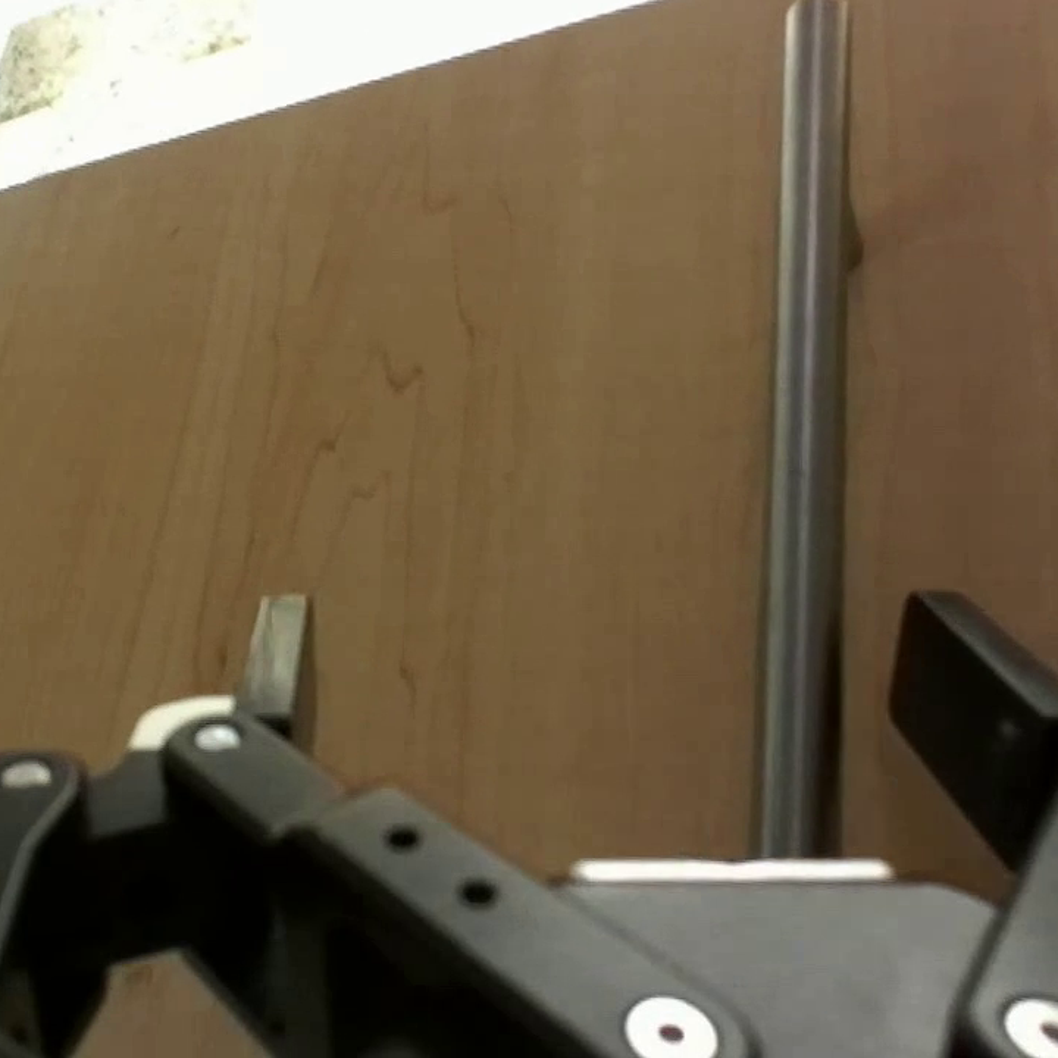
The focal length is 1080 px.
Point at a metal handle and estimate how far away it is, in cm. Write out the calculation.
Pixel: (798, 681)
Edges: (774, 427), (844, 430)
Apparent size = sqrt((844 - 774)^2 + (430 - 427)^2) = 70 px
Actual size: about 1.1 cm
Distance = focal length * actual size / apparent size = 1080 * 1.1 / 70 = 17.0 cm
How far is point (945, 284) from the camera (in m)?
0.197
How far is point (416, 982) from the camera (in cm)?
8.2
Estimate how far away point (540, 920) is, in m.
0.082
